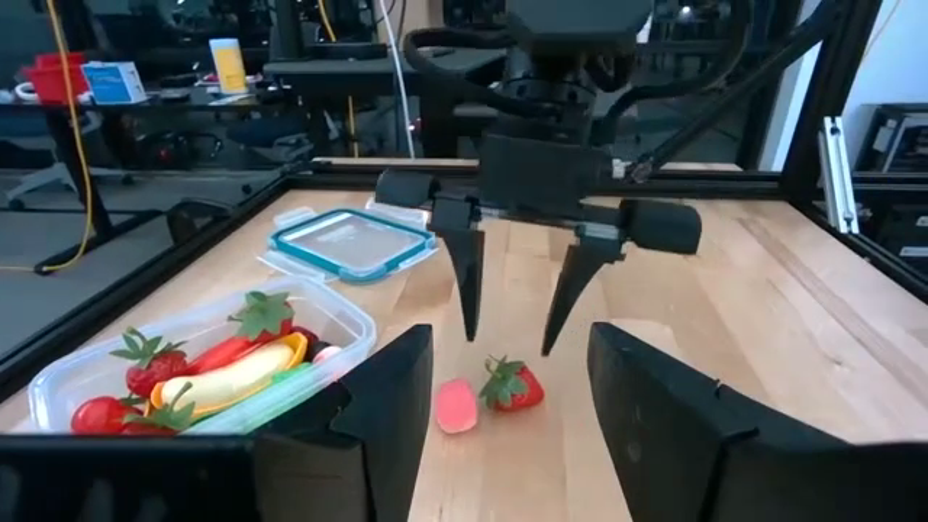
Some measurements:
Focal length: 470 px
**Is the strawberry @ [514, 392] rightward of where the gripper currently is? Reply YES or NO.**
YES

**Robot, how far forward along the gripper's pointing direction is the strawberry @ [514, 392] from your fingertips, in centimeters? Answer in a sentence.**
Depth-wise, along the approach, the strawberry @ [514, 392] lies in front of the fingers by 15.3 centimeters.

